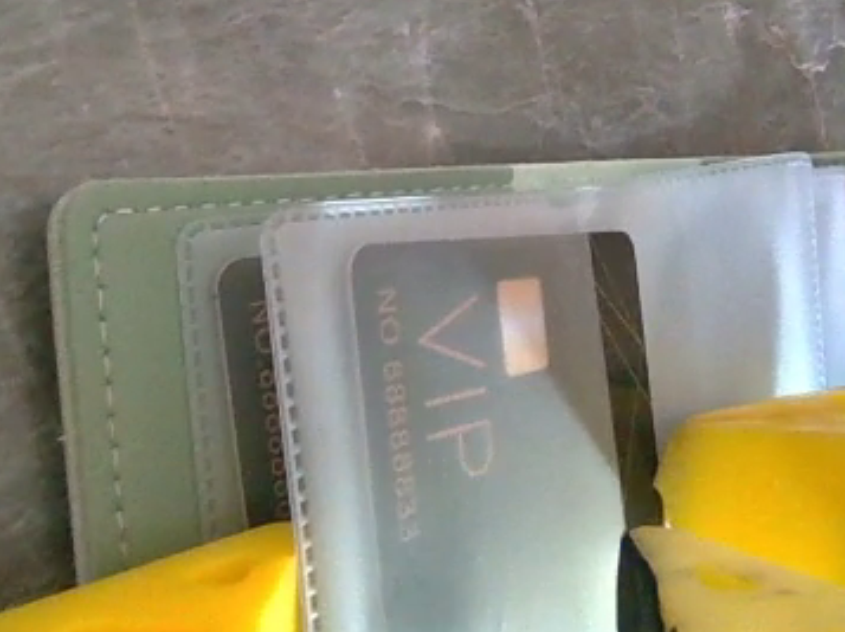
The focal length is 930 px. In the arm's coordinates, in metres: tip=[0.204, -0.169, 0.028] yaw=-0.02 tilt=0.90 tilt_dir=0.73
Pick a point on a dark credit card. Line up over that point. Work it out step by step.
Dark credit card: at (474, 448)
Where the gripper would land: (437, 572)
Error right in the image: about 0.006 m
Error up in the image: about 0.012 m
Image right, in the arm's axes = (cos(yaw), sin(yaw)) = (cos(-0.02), sin(-0.02)) = (1.000, -0.020)
Image up, in the arm's axes = (-sin(yaw), cos(yaw)) = (0.020, 1.000)
Move = error right * image right + error up * image up = 0.006 * (1.000, -0.020) + 0.012 * (0.020, 1.000) = (0.006, 0.012) m
Goal = tip + move = (0.204, -0.169) + (0.006, 0.012) = (0.210, -0.157) m
Length of the move = sqrt(0.006^2 + 0.012^2) = 0.013 m
Lined up to begin with (within 0.02 m)? 0.013 < 0.02, so yes
